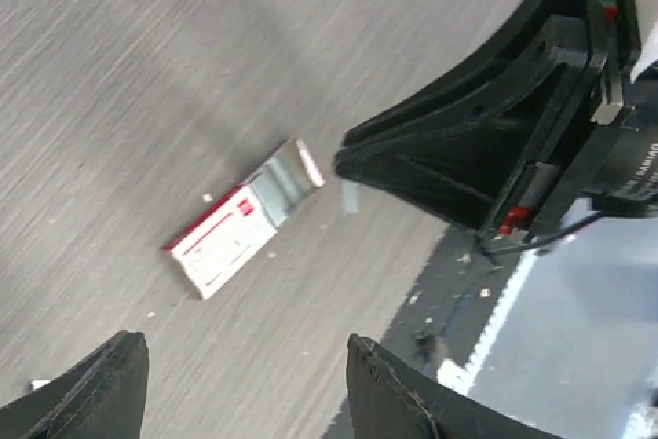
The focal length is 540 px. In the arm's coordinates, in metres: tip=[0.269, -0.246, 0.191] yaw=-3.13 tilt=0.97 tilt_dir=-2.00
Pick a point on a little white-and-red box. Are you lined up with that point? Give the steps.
Little white-and-red box: at (218, 245)
Spot straight below the gripper: (76, 302)
Gap right in the picture: about 0.082 m
Gap up in the picture: about 0.033 m
Picture right, in the arm's axes = (cos(yaw), sin(yaw)) = (cos(-3.13), sin(-3.13)) = (-1.000, -0.012)
Picture up, in the arm's axes = (-sin(yaw), cos(yaw)) = (0.012, -1.000)
Move = gap right * picture right + gap up * picture up = 0.082 * (-1.000, -0.012) + 0.033 * (0.012, -1.000) = (-0.082, -0.034) m
Target = tip + move = (0.269, -0.246) + (-0.082, -0.034) = (0.187, -0.280) m
Length of the move = sqrt((-0.082)^2 + (-0.034)^2) = 0.089 m
Lined up (within 0.02 m)? 0.089 >= 0.02, so no
